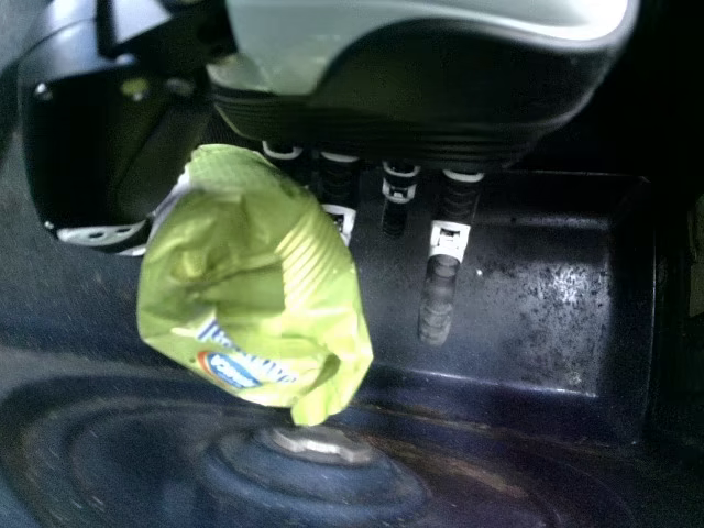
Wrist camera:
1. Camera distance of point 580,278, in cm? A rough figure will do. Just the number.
27
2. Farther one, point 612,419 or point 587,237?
point 587,237
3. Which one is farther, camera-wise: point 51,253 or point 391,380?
point 391,380
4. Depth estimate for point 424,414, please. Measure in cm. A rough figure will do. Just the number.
25
